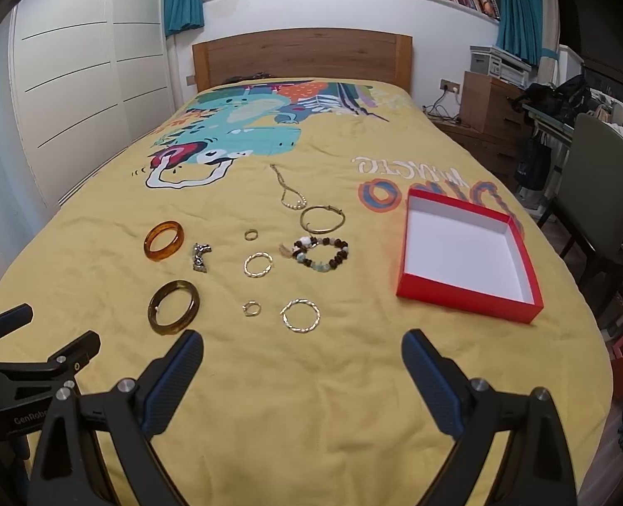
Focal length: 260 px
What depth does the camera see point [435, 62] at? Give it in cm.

I'd estimate 130.2 centimeters.

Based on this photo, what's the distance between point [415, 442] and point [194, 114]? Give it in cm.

Around 146.3 centimeters, point to point.

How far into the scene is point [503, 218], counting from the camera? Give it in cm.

Approximately 35.3 centimeters.

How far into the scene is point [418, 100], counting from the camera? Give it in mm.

I'd estimate 1535 millimeters.

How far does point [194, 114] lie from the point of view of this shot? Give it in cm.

About 109.2 centimeters.

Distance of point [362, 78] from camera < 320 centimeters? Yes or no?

yes

